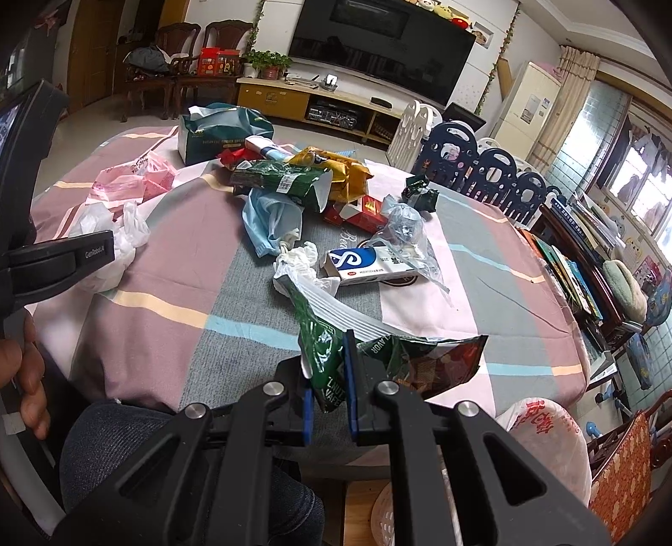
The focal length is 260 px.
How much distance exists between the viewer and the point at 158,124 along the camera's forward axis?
1621 mm

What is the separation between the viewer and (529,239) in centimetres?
53.0

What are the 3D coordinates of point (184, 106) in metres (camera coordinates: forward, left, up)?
(1.916, 1.531, 1.696)

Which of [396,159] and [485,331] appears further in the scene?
[396,159]

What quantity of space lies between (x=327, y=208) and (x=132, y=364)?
28.0cm

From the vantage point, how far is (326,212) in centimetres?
33.1

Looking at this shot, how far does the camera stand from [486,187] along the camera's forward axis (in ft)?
5.025

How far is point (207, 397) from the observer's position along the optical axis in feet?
0.501

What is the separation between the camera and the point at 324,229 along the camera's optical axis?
32.7 centimetres

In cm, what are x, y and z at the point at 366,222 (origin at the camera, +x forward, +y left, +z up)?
(33.2, -3.9, 6.5)

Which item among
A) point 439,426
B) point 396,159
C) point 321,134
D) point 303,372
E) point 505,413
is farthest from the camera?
point 321,134

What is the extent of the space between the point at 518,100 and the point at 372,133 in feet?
5.413

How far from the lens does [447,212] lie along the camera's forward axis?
48.5 centimetres

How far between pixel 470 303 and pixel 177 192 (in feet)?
1.333

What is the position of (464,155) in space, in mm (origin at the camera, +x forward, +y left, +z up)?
(1401, -826, 749)

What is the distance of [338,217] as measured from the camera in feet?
1.086

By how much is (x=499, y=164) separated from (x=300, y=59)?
79.26 inches

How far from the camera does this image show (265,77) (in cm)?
178.2

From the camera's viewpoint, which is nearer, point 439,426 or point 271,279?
point 439,426

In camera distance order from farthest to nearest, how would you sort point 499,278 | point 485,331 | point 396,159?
point 396,159 → point 499,278 → point 485,331

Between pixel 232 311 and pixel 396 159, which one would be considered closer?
pixel 232 311

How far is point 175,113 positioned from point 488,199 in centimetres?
277.5

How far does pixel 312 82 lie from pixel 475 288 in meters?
2.323
